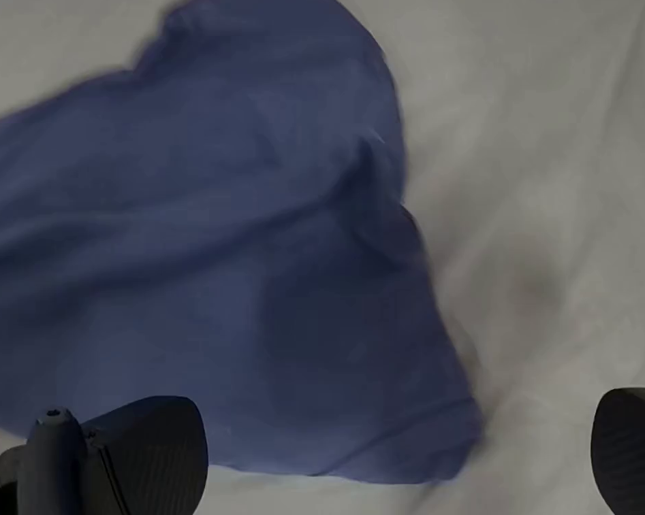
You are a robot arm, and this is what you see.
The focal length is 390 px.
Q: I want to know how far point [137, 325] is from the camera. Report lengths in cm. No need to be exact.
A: Roughly 22cm.
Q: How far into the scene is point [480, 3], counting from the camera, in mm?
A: Roughly 291mm.
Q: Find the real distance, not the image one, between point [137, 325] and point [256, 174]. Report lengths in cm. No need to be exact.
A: Roughly 12cm.
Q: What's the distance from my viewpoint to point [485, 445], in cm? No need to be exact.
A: Roughly 17cm.
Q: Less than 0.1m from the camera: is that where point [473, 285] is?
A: No.
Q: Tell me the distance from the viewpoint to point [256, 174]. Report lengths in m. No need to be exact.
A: Roughly 0.25m.
